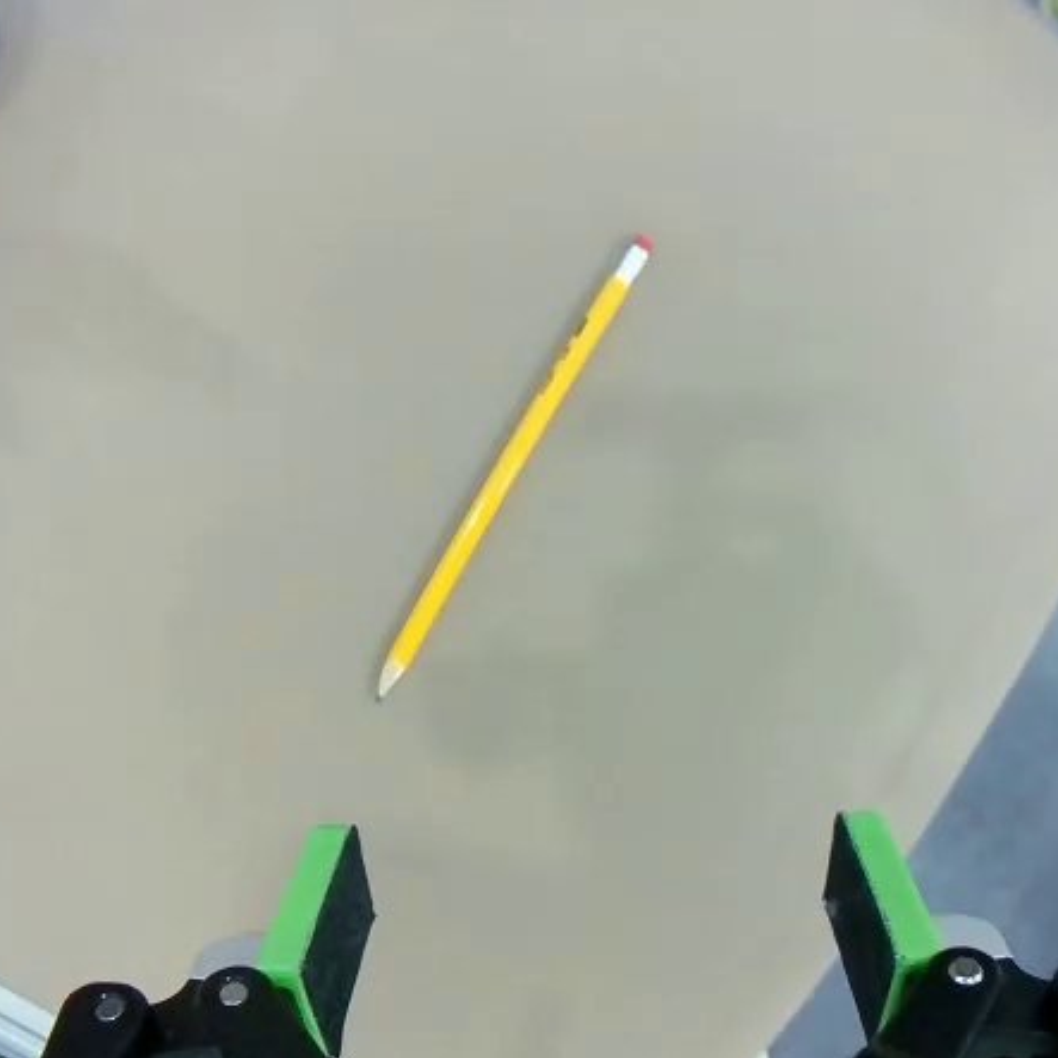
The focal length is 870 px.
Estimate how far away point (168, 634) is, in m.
0.286
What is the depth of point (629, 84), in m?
0.268
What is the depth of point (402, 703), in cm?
30.6
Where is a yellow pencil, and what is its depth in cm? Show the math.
Pixel: (614, 292)
Edge pixels: (378, 691), (643, 238)
Span in the image = sqrt((643 - 378)^2 + (691 - 238)^2) = 525 px
Physical span ≈ 18.2 cm
Depth = focal length * physical span / span in the image = 870 * 18.2 / 525 = 30.2 cm
